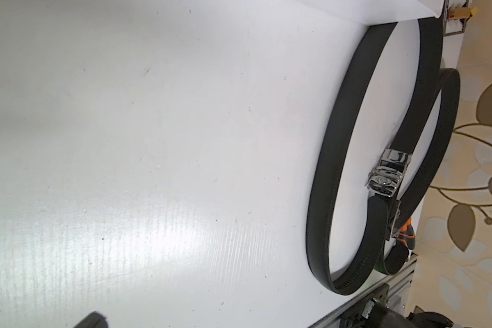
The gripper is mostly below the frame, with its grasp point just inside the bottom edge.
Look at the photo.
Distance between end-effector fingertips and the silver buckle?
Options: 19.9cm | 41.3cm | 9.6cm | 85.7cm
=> 41.3cm
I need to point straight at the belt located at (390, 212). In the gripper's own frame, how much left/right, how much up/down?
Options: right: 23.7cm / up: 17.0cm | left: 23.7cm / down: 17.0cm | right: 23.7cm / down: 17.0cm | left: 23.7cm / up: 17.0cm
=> right: 23.7cm / down: 17.0cm
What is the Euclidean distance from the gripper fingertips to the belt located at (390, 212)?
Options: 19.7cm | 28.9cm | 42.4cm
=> 42.4cm
